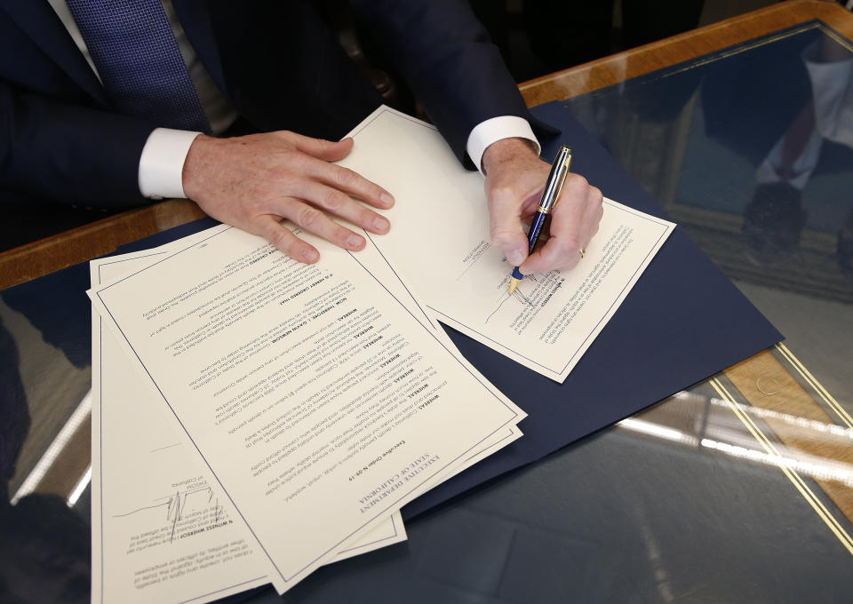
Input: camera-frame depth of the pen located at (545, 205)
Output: 541 mm
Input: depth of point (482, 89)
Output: 665 mm
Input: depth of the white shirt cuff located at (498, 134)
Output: 642 mm
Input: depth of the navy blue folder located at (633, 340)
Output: 531 mm
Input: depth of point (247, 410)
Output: 507 mm
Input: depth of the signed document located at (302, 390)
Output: 512 mm
